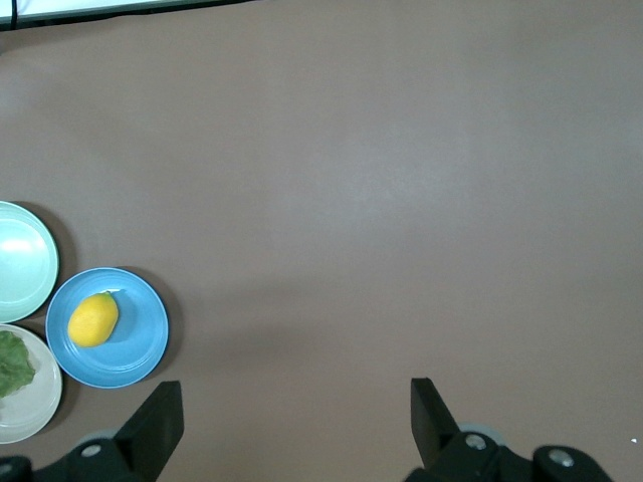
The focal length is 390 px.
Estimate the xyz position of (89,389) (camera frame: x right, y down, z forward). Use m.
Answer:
(-0.396, 0.248, 0.651)

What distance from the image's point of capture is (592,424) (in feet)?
2.147

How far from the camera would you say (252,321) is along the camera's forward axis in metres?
0.647

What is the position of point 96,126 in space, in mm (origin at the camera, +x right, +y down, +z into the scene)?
(-371, -191, 631)

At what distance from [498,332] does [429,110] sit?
0.385m

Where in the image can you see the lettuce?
(13,366)

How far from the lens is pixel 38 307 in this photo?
63.0 centimetres

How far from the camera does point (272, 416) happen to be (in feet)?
2.150

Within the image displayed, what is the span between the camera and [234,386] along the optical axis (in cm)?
65.3

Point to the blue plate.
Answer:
(141,336)

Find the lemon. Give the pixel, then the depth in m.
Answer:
(92, 319), 0.589 m

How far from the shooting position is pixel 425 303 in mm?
644

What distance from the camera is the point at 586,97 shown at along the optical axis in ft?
2.053

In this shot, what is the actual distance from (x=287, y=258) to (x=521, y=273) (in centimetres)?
38.8

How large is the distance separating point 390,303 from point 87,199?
52.9 centimetres

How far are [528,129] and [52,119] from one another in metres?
0.778

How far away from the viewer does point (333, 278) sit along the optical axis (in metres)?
0.643
